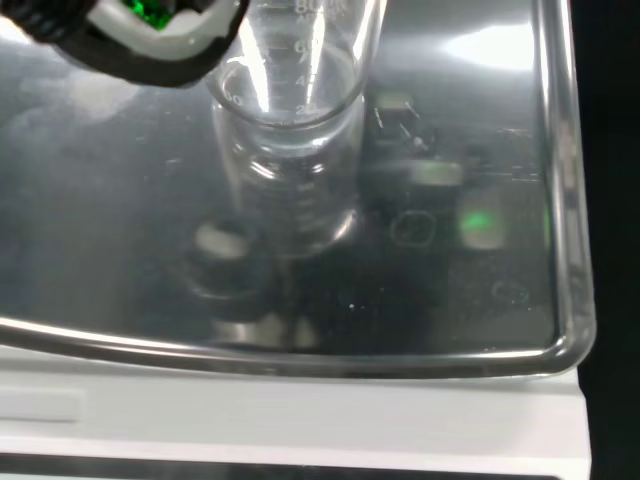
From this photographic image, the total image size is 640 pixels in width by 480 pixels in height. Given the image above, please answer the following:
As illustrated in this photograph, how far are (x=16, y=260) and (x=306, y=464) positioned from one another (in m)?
0.10

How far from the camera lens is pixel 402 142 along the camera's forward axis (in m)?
0.18

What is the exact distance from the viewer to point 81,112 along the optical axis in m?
0.18

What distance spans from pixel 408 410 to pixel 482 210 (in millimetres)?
60

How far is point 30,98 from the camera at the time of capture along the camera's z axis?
18.2 cm

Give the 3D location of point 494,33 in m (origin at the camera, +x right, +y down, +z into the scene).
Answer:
(0.054, -0.065, 0.193)

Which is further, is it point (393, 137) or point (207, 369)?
point (393, 137)

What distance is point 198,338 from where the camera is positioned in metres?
0.16

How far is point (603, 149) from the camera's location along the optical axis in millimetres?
222

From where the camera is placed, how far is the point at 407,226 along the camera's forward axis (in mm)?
172

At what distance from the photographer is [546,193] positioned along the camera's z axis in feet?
0.57

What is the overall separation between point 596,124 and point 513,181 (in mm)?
68

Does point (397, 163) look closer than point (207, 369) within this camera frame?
No

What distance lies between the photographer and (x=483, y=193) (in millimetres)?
176

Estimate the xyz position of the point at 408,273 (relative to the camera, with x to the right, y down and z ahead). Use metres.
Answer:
(0.023, 0.009, 0.167)

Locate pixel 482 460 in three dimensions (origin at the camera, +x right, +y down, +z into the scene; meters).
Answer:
(0.043, 0.060, 0.167)

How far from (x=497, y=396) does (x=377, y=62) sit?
0.10m

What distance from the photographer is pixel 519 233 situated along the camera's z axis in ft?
0.56

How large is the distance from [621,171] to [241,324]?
0.488 feet

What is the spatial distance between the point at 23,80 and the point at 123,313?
0.08 metres
